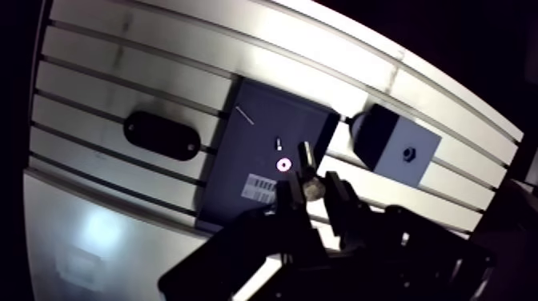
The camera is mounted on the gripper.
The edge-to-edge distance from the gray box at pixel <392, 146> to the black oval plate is 19 centimeters.
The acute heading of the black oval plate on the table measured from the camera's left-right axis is 25°.
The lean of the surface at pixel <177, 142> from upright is 65°.
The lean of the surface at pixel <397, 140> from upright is 89°.
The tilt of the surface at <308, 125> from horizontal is 0°.
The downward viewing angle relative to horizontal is 69°.
